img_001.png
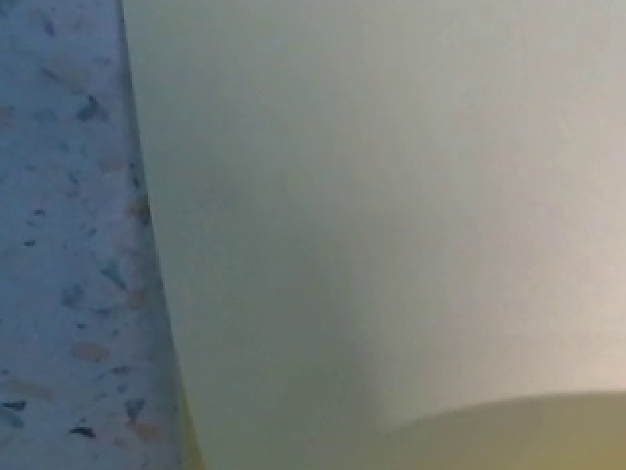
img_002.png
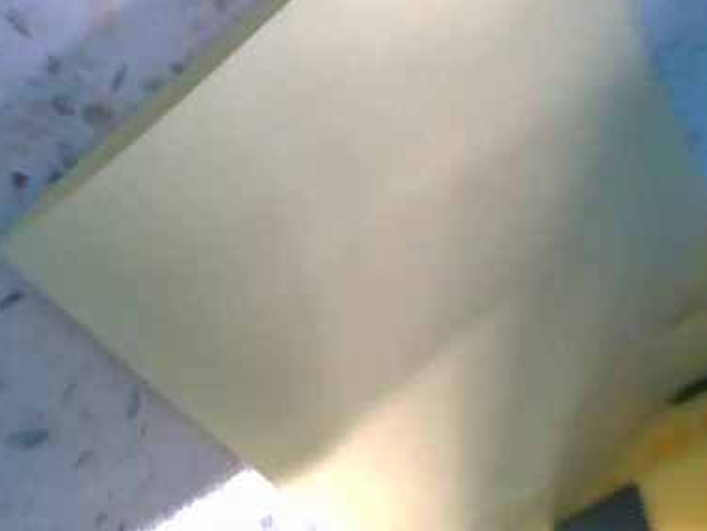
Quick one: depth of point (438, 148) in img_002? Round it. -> 11 centimeters
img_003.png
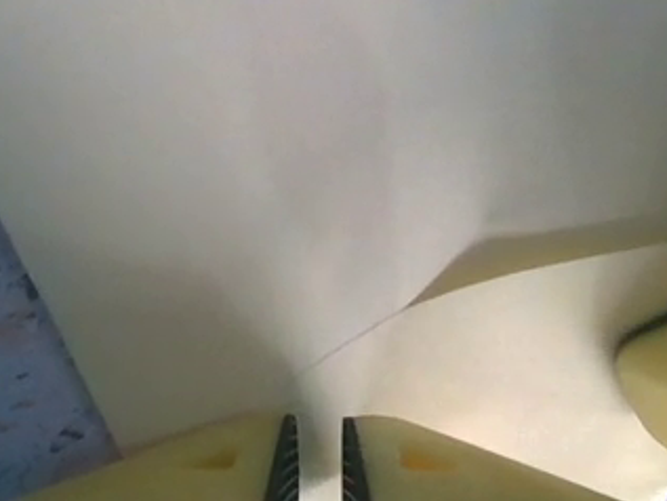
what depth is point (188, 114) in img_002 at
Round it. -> 10 centimeters
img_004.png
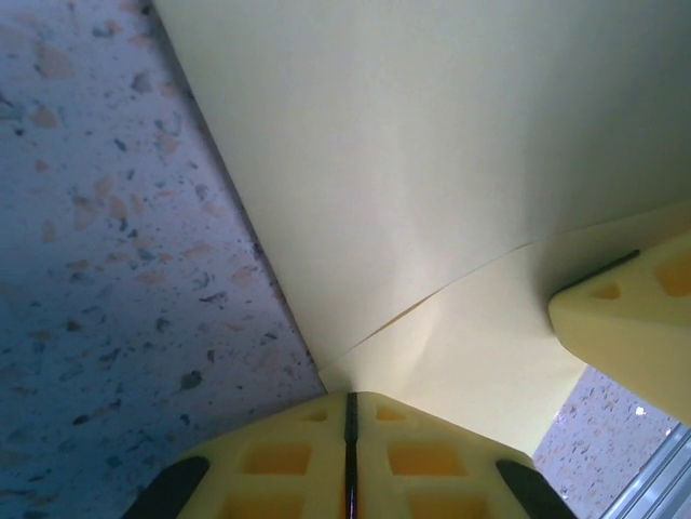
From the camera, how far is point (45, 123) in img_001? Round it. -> 8 centimeters
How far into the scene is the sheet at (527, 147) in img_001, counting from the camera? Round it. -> 9 centimeters
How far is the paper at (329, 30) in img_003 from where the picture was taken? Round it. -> 8 centimeters
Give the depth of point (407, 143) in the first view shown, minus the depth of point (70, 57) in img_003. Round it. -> 2 centimeters
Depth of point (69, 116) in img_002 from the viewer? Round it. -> 9 centimeters
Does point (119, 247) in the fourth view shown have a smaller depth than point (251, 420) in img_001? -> yes
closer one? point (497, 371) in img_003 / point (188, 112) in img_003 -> point (188, 112) in img_003
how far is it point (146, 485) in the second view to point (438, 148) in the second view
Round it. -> 6 centimeters
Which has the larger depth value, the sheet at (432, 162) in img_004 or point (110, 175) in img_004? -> the sheet at (432, 162) in img_004
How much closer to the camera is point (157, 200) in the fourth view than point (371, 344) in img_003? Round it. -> 3 centimeters
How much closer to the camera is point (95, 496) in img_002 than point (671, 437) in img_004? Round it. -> 11 centimeters
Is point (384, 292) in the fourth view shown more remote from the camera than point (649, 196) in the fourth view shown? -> no
